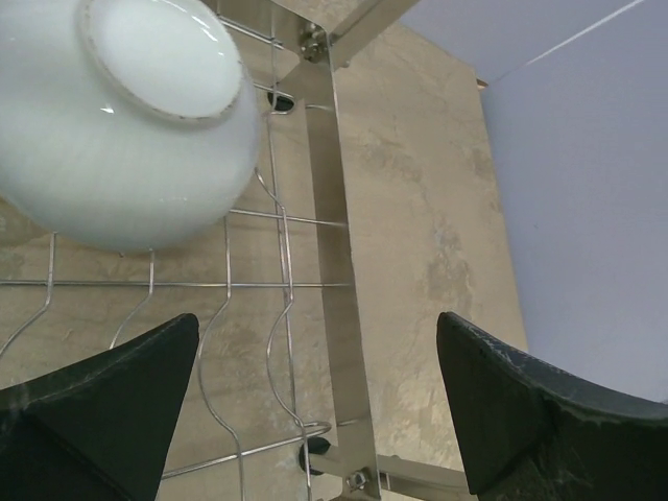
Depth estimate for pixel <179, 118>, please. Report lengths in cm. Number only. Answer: 13.5
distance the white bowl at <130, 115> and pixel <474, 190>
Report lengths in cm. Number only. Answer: 43.6
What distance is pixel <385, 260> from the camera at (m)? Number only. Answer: 0.362
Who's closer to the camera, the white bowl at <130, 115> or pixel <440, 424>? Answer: white bowl at <130, 115>
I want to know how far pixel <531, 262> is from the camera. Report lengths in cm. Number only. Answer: 53.2
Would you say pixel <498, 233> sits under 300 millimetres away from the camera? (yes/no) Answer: No.
